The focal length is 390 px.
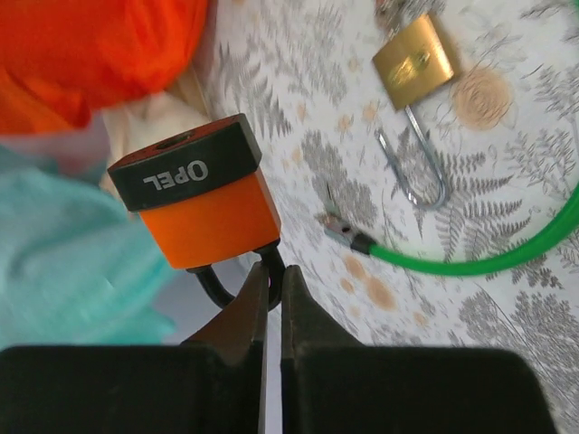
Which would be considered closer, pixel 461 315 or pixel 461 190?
pixel 461 190

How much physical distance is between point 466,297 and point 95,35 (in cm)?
57.8

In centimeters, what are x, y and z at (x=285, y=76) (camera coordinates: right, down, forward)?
(-0.4, -14.6, 40.4)

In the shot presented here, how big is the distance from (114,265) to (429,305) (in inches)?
17.35

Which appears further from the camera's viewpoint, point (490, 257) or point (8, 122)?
point (8, 122)

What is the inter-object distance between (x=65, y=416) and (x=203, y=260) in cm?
10.2

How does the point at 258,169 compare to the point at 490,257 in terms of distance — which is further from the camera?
the point at 490,257

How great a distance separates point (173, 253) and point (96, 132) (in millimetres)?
742

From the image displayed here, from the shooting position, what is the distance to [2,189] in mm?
641

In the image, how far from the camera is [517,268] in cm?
28.0

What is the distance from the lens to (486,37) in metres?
0.23

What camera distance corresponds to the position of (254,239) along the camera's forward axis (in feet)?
0.42

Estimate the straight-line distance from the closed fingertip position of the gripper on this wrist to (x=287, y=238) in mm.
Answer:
398

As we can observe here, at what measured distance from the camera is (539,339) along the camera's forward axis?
11.41 inches

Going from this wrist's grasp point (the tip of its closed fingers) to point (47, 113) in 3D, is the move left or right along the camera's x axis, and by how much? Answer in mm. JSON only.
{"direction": "left", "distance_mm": 248}

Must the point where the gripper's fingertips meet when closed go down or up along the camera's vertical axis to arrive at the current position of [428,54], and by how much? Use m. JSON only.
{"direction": "up", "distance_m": 0.125}

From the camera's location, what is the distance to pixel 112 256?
579mm

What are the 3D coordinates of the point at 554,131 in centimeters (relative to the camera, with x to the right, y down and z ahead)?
(15.3, -4.9, 22.6)

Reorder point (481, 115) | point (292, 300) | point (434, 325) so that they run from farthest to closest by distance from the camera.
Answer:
point (434, 325)
point (481, 115)
point (292, 300)

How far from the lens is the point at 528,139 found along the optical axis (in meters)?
0.24

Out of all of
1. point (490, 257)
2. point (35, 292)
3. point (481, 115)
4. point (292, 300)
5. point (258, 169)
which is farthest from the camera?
point (35, 292)

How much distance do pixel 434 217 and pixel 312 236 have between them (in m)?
0.19

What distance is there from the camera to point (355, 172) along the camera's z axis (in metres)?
0.38

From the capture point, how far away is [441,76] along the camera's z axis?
25.1 cm

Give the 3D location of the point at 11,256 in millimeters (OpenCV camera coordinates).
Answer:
(-415, 59, 568)

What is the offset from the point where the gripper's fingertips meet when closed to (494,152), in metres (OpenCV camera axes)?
(0.141, -0.063, 0.111)

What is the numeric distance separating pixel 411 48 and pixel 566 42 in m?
0.09
